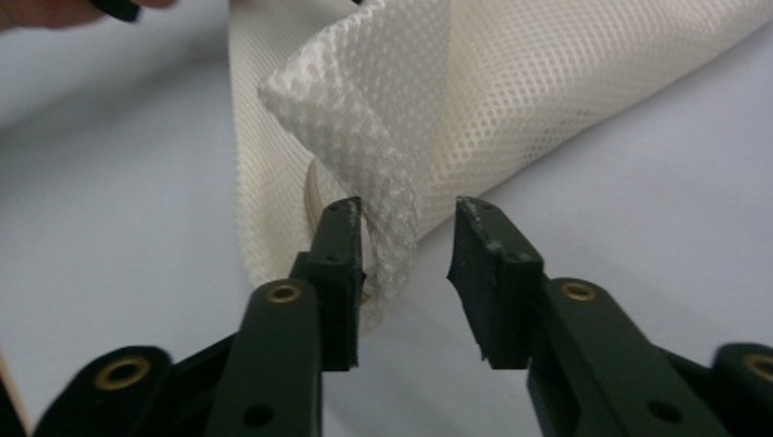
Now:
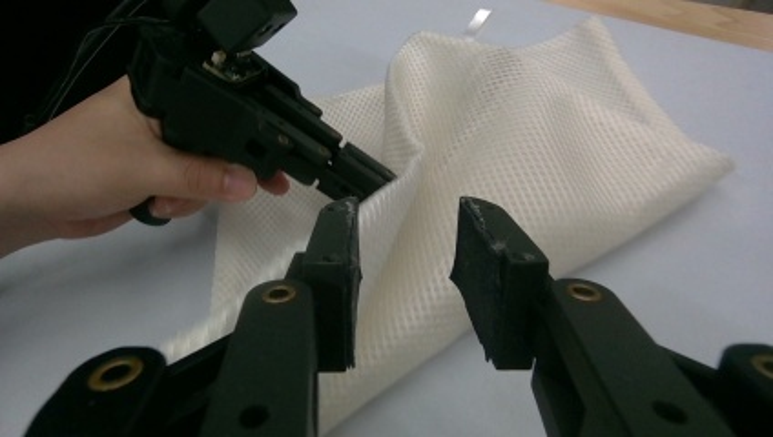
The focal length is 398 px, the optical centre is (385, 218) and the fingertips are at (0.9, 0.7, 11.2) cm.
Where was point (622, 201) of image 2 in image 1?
[702, 12]
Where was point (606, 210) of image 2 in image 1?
[684, 24]
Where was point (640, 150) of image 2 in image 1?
out of view
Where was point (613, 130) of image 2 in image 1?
out of view
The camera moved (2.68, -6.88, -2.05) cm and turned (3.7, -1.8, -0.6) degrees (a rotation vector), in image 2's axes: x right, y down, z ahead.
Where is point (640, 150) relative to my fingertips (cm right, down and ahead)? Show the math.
Same point in image 1: out of view, so can't triangulate
Depth ≈ 22.9 cm
Right of the camera ≈ 14.8 cm
Down from the camera ≈ -4.0 cm
Offset = (right, down, depth) − fingertips = (14.8, -4.0, 22.9) − (0.9, 0.7, 11.2) = (13.9, -4.7, 11.7) cm
Would the fingertips close on that exact spot? no
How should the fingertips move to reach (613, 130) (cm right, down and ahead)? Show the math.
Same point in image 1: out of view, so can't triangulate
Depth ≈ 24.0 cm
Right of the camera ≈ 13.9 cm
Down from the camera ≈ -5.4 cm
Offset = (right, down, depth) − fingertips = (13.9, -5.4, 24.0) − (0.9, 0.7, 11.2) = (13.0, -6.1, 12.8) cm
Would the fingertips close on that exact spot? no
